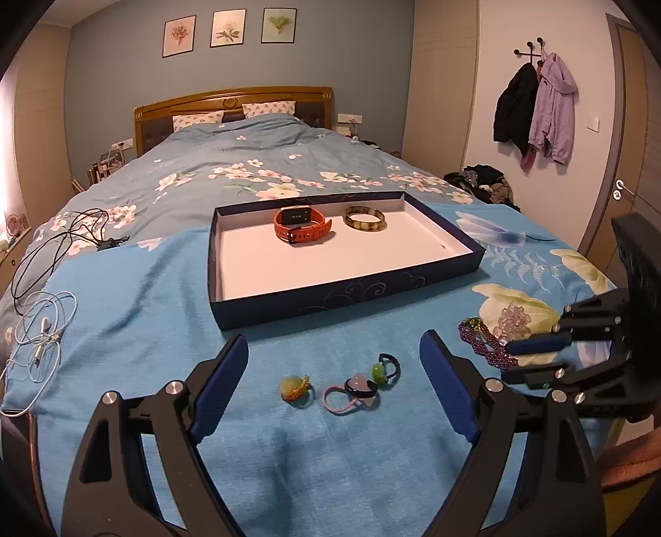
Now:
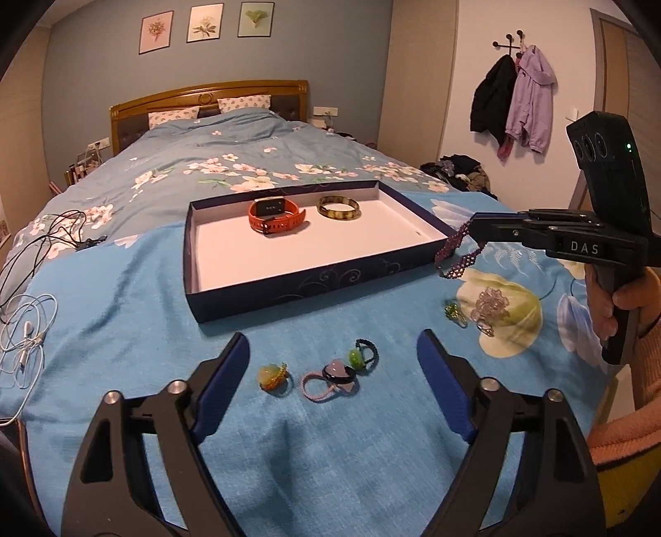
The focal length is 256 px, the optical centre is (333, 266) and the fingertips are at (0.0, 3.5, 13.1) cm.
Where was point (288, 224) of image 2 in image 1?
[314, 233]
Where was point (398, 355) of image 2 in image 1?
[420, 370]
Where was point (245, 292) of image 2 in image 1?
[270, 302]
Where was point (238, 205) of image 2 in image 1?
[263, 212]
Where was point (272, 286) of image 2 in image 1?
[297, 297]
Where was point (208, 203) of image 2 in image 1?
[234, 209]
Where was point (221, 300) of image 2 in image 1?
[245, 309]
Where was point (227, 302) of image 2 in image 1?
[251, 311]
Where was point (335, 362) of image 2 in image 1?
[357, 376]
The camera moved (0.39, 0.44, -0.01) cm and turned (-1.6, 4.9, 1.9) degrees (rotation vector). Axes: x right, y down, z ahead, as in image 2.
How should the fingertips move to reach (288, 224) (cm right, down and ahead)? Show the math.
In image 1: (314, 233)
Lens distortion: small
Without the rotation = (314, 233) rotated by (1.6, -4.9, -1.9) degrees = (290, 226)
Shift in x = 290 - 288 = 2 px, too small to triangulate
Depth by eye ~ 29.9 cm
Right of the camera ~ -5.4 cm
Down from the camera ~ -5.1 cm
Offset = (right, down, depth) - fingertips = (-5.4, -5.1, 29.9) - (0.0, 3.5, 13.1) = (-5.4, -8.6, 16.8) cm
Would the fingertips close on that exact spot? no
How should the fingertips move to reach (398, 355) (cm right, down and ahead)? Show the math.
In image 1: (420, 370)
Lens distortion: too large to triangulate
Depth by eye ~ 18.0 cm
Right of the camera ~ 4.9 cm
Down from the camera ~ 6.7 cm
Offset = (right, down, depth) - fingertips = (4.9, 6.7, 18.0) - (0.0, 3.5, 13.1) = (4.9, 3.2, 4.9) cm
Would the fingertips close on that exact spot? no
